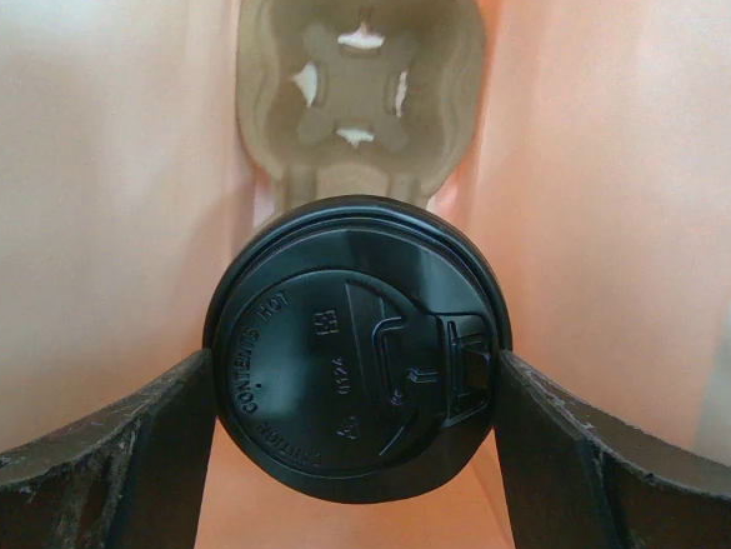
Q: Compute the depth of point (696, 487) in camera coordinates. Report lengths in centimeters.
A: 6.2 cm.
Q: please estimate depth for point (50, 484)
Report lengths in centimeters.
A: 6.6 cm.
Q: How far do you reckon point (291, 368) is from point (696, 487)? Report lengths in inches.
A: 3.8 in.
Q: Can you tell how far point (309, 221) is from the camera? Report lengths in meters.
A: 0.138 m.
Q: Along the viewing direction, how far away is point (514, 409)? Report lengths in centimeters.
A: 12.3 cm.
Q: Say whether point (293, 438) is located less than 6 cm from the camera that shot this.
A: No.
